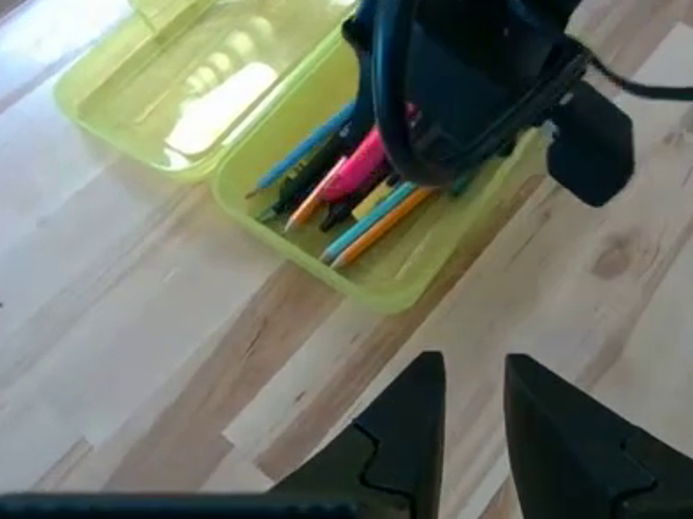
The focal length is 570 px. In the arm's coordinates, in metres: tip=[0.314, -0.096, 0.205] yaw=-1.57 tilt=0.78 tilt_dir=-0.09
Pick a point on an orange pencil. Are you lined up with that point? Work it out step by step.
Orange pencil: at (377, 233)
Where the gripper would land if lowered straight down: (417, 486)
Error right in the picture ≈ -0.026 m
Error up in the picture ≈ 0.142 m
Picture right, in the arm's axes = (cos(yaw), sin(yaw)) = (cos(-1.57), sin(-1.57)) = (0.001, -1.000)
Picture up, in the arm's axes = (-sin(yaw), cos(yaw)) = (1.000, 0.001)
Move = error right * picture right + error up * picture up = -0.026 * (0.001, -1.000) + 0.142 * (1.000, 0.001) = (0.142, 0.026) m
Target = tip + move = (0.314, -0.096) + (0.142, 0.026) = (0.456, -0.070) m
Length of the move = sqrt(0.142^2 + 0.026^2) = 0.144 m
Lined up (within 0.02 m)? 0.144 >= 0.02, so no
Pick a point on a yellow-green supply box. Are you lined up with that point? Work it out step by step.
Yellow-green supply box: at (220, 74)
Where the gripper would land if lowered straight down: (417, 486)
Error right in the picture ≈ -0.138 m
Error up in the picture ≈ 0.268 m
Picture right, in the arm's axes = (cos(yaw), sin(yaw)) = (cos(-1.57), sin(-1.57)) = (0.001, -1.000)
Picture up, in the arm's axes = (-sin(yaw), cos(yaw)) = (1.000, 0.001)
Move = error right * picture right + error up * picture up = -0.138 * (0.001, -1.000) + 0.268 * (1.000, 0.001) = (0.268, 0.138) m
Target = tip + move = (0.314, -0.096) + (0.268, 0.138) = (0.582, 0.042) m
Length of the move = sqrt(0.268^2 + 0.138^2) = 0.301 m
Lined up (within 0.02 m)? 0.301 >= 0.02, so no
